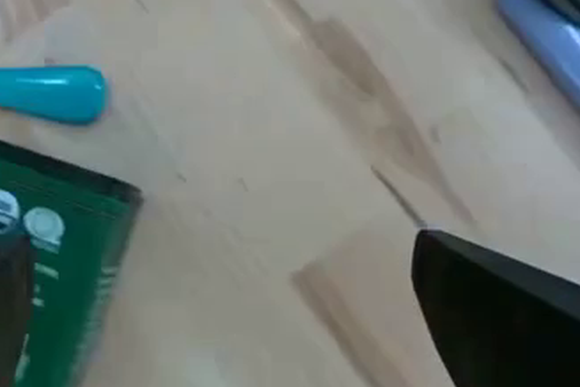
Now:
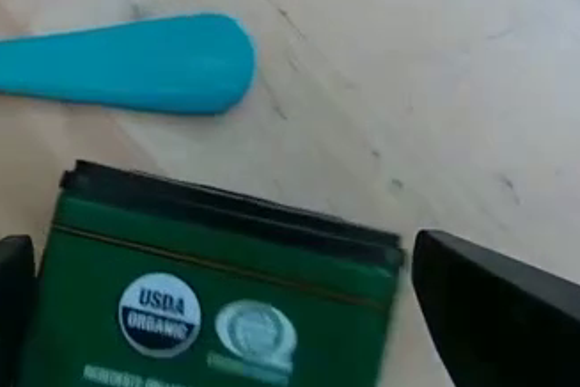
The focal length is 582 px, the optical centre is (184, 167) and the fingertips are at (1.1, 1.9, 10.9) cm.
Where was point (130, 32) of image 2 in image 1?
[40, 73]
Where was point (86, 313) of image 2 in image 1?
out of view
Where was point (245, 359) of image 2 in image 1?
[37, 237]
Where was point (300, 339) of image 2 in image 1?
[65, 230]
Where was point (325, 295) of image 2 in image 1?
[84, 210]
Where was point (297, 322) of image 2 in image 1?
[65, 220]
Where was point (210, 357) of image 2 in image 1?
[19, 234]
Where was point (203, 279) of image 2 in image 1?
[22, 195]
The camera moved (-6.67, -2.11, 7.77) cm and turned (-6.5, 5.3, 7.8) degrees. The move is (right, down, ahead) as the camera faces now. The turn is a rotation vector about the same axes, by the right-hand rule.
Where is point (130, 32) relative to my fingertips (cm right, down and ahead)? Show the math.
Match in image 1: (40, 73)
Lens distortion: small
With the camera's turn undone = (40, 73) rotated by (6.5, -5.3, -7.8) degrees = (-40, 26)
Parallax in x = -40 − 130 = -170 px
Pixels from centre = -40 − 184 = -224 px
Depth = (focal length × move right − pixels from centre × move ahead) / parallax = (582 × (-6.67) − (-224) × 7.77) / (-170) = (-3881.94 − (-1740.48)) / (-170) = -2141.46 / (-170) = 12.6 cm
Right of the camera = (x − centre x) × depth / focal length = (130 − 184) × 12.6 / 582 = -1.2 cm
Down from the camera = (y − centre y) × depth / focal length = (32 − 167) × 12.6 / 582 = -2.9 cm
Offset = (right, down, depth) − fingertips = (-1.2, -2.9, 12.6) − (1.1, 1.9, 10.9) = (-2.3, -4.8, 1.7) cm
Between the fingers? no
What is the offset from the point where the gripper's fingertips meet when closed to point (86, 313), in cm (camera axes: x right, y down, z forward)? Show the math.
Match in image 1: out of view, so can't triangulate
Depth by eye ≈ 9.4 cm
Right of the camera = (x − centre x) × depth / focal length = (86 − 184) × 9.4 / 582 = -1.6 cm
Down from the camera = (y − centre y) × depth / focal length = (313 − 167) × 9.4 / 582 = 2.4 cm
Offset = (right, down, depth) − fingertips = (-1.6, 2.4, 9.4) − (1.1, 1.9, 10.9) = (-2.7, 0.5, -1.5) cm
Between the fingers? maybe
